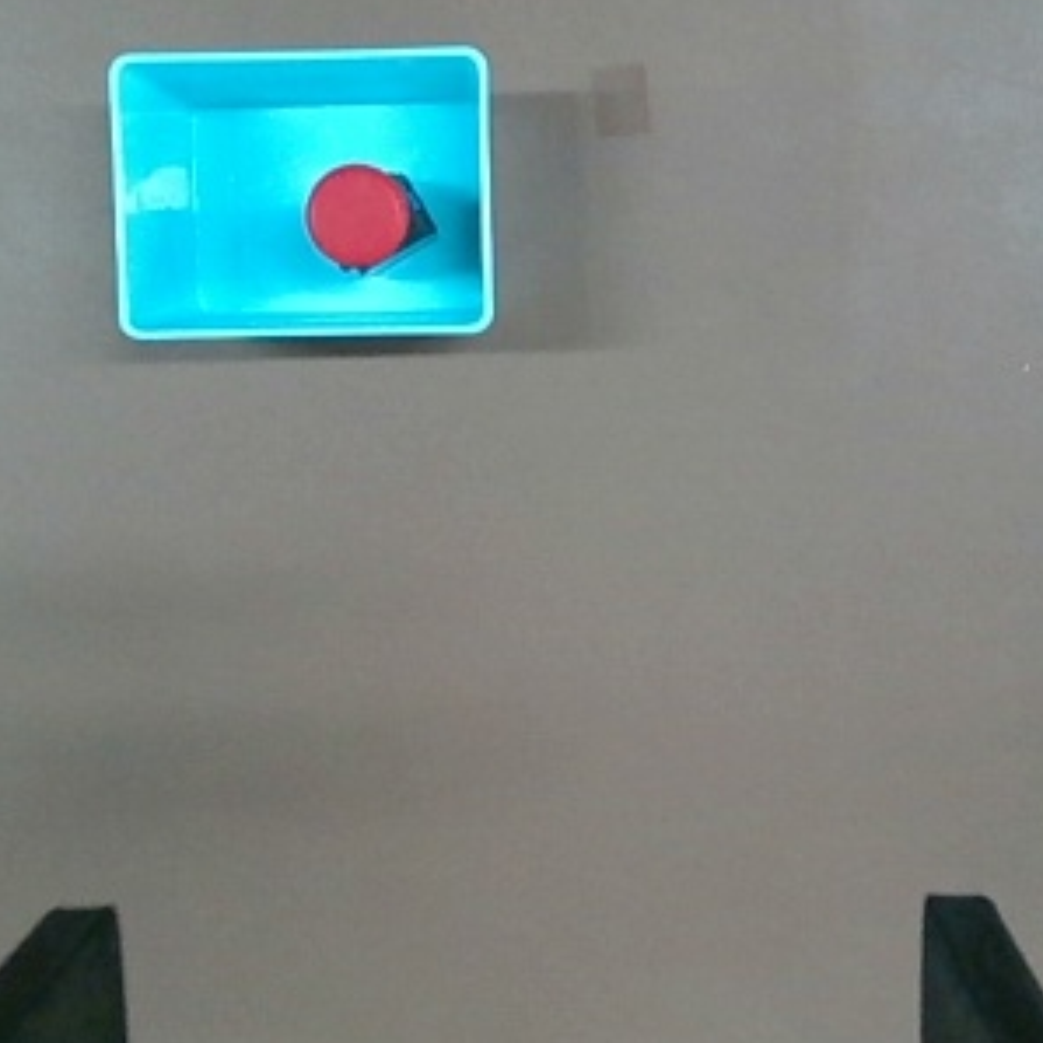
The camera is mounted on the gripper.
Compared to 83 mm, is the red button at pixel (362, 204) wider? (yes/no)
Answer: No
